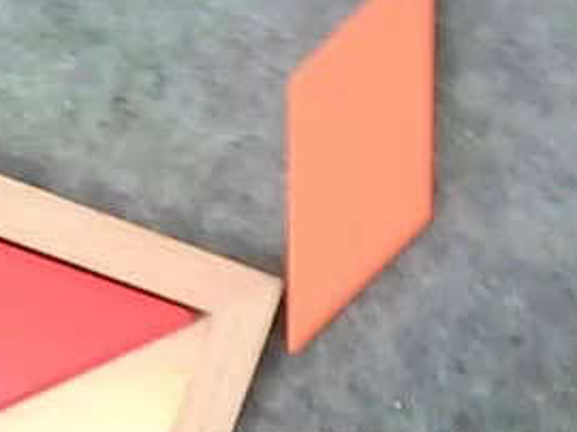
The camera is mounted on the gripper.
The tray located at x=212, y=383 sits 175 millimeters from the camera.
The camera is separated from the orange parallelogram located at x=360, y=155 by 178 millimeters.
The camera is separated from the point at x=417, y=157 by 176 millimeters.
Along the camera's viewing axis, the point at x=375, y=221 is 177 millimeters out.
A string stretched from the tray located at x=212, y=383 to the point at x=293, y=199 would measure 37 millimeters.
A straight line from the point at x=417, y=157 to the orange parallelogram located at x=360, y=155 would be 11 millimeters long.
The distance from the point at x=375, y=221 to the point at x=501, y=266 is 27 millimeters.
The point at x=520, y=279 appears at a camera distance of 182 millimeters.
